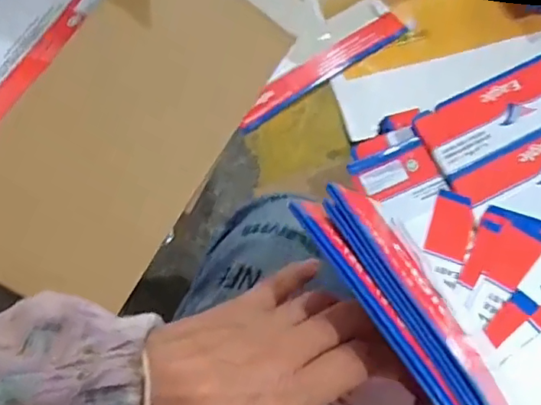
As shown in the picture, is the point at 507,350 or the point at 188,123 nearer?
the point at 507,350

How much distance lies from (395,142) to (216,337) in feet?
1.773

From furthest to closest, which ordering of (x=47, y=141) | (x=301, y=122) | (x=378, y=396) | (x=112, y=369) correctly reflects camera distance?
(x=301, y=122) → (x=47, y=141) → (x=378, y=396) → (x=112, y=369)

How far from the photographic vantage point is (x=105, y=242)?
1.834 ft

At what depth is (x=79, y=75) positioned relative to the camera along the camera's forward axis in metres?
0.541

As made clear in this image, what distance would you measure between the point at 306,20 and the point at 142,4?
478 millimetres

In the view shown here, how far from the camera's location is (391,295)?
0.234 meters

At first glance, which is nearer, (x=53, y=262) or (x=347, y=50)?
(x=53, y=262)

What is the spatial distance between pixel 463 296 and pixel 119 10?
422mm

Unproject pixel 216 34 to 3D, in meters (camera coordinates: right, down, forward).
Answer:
(-0.055, -0.173, 0.571)

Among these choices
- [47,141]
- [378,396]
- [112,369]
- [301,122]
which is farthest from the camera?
[301,122]

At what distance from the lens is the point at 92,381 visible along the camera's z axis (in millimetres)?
214

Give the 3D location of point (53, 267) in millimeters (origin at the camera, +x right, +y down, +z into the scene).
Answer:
(-205, 61, 534)

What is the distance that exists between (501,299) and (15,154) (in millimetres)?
428

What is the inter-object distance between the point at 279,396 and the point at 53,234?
1.227 feet

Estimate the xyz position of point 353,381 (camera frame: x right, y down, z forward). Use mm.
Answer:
(37, 79, 239)

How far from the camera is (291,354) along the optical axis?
24.2 cm

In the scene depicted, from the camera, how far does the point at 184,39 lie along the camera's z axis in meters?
0.567

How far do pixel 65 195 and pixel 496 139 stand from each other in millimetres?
506

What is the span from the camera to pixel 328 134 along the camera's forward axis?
0.903 m

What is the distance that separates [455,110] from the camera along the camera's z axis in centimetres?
69.2

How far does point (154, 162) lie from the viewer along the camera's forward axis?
1.879 ft
